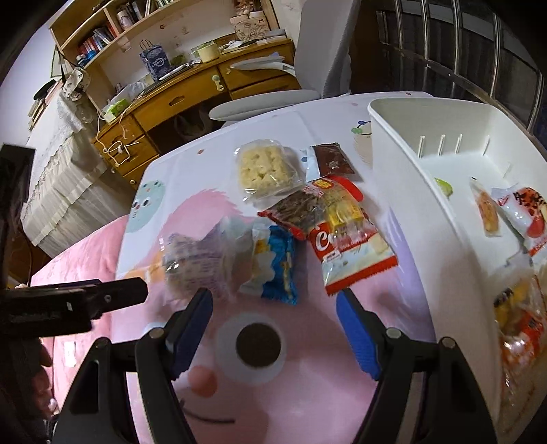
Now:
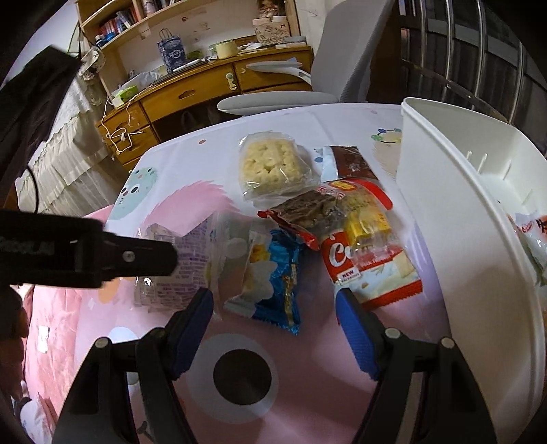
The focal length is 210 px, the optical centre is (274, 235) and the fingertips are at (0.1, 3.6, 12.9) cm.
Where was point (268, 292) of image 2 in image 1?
[271, 275]
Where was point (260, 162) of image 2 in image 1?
[254, 169]
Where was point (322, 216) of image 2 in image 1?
[307, 212]
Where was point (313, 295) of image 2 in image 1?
[306, 274]
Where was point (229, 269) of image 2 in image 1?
[239, 261]
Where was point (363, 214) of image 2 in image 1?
[339, 207]
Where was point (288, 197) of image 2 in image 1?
[281, 198]
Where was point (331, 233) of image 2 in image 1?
[316, 224]
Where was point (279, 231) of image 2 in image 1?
[275, 226]
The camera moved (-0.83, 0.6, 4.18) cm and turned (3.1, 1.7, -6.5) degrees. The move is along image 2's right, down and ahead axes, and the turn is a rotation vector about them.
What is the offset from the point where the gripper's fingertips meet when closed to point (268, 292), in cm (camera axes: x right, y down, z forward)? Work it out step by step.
Match in image 1: (271, 275)
Lens distortion: small
Corrected for the turn = (271, 275) rotated by (-3.1, -1.7, 6.5) degrees = (259, 286)
Disparity in x = 259 - 268 = -9 px, too small to triangulate
Depth ≈ 12.5 cm
Right of the camera = (x - centre x) * depth / focal length = (268 - 274) * 12.5 / 210 = -0.4 cm
Down from the camera = (y - centre y) * depth / focal length = (292 - 235) * 12.5 / 210 = 3.4 cm
Offset = (right, down, depth) - fingertips = (-0.4, 3.4, 12.5) - (0.1, 3.6, 12.9) = (-0.5, -0.2, -0.4) cm
Between the fingers? yes
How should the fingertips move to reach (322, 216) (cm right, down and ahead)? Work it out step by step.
Match in image 1: (307, 212)
Lens distortion: small
Corrected for the turn = (307, 212) rotated by (-3.1, -1.7, 6.5) degrees = (302, 227)
Disparity in x = 302 - 322 = -20 px
Pixels from centre = 302 - 274 = 28 px
Depth = (focal length * move right - pixels from centre * move ahead) / disparity = (210 * (-0.83) - 28 * 4.18) / (-20) = (-174.3 - 117.04) / (-20) = -291.34 / (-20) = 14.6 cm
Right of the camera = (x - centre x) * depth / focal length = (322 - 274) * 14.6 / 210 = 3.3 cm
Down from the camera = (y - centre y) * depth / focal length = (216 - 235) * 14.6 / 210 = -1.3 cm
Offset = (right, down, depth) - fingertips = (3.3, -1.3, 14.6) - (0.1, 3.6, 12.9) = (3.2, -4.9, 1.7) cm
Between the fingers? no
